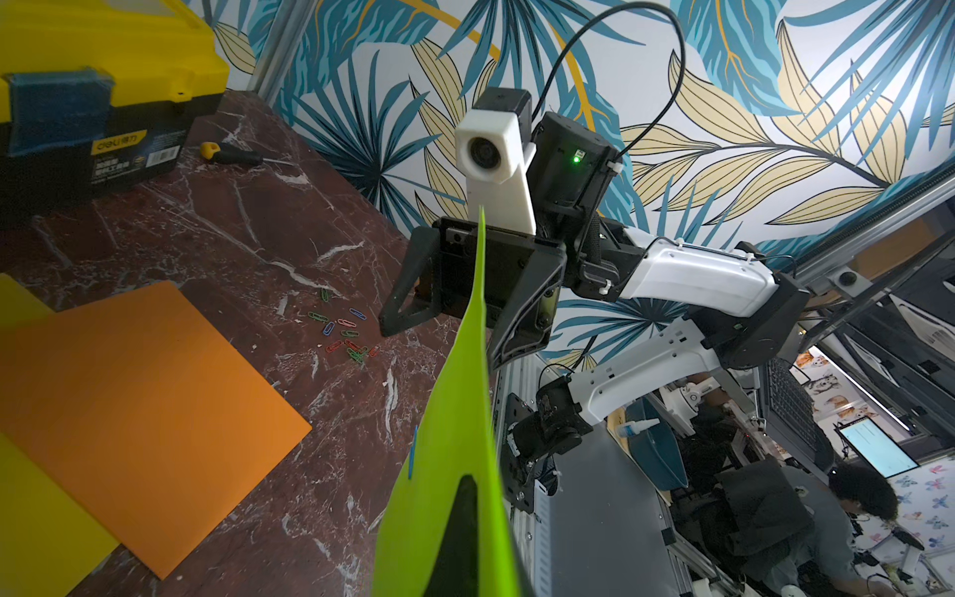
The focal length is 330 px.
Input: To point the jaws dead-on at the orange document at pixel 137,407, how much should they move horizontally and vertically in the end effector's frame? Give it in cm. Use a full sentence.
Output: In the end effector's frame, pointing the fingers straight at the orange document at pixel 137,407 calls for a shift of 28.4 cm left and 11.5 cm down.
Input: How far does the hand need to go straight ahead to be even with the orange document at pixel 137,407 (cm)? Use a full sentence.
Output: The forward distance from the fingertips along the approach axis to the orange document at pixel 137,407 is 14.9 cm.
